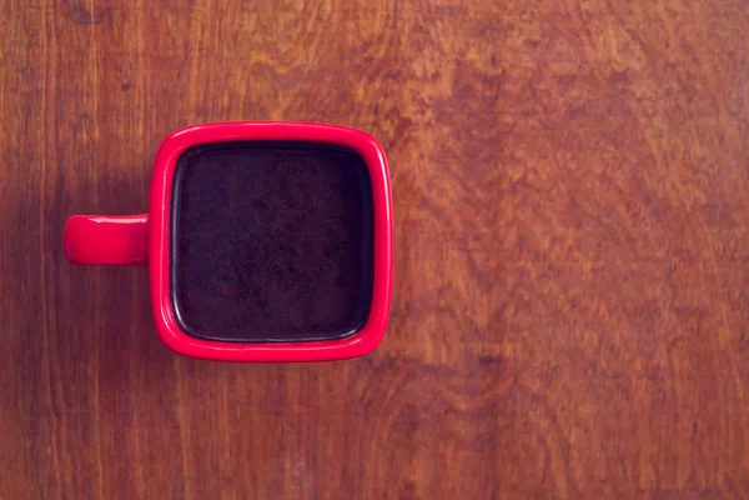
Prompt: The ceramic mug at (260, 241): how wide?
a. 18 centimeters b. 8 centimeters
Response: b

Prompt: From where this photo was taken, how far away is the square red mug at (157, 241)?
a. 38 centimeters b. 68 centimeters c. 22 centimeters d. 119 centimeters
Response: a

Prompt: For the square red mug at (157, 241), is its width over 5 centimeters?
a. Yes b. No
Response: a

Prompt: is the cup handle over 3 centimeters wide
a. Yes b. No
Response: b

